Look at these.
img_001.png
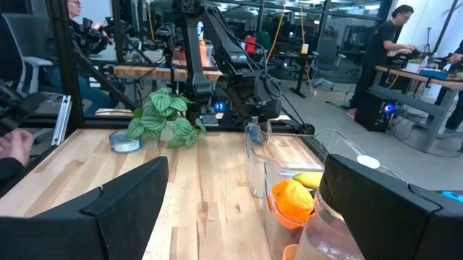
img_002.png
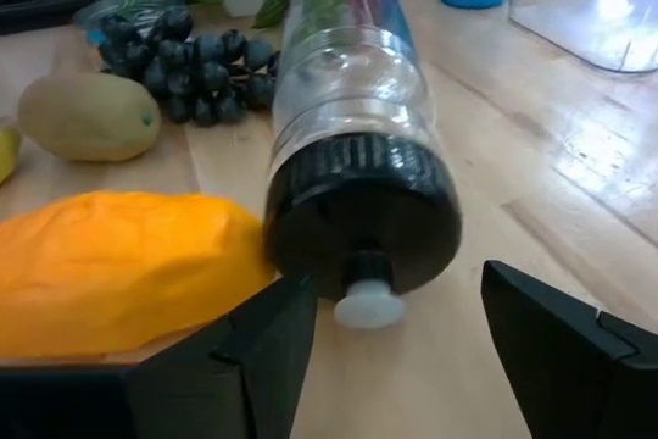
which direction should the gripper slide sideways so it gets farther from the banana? right
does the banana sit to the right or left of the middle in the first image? right
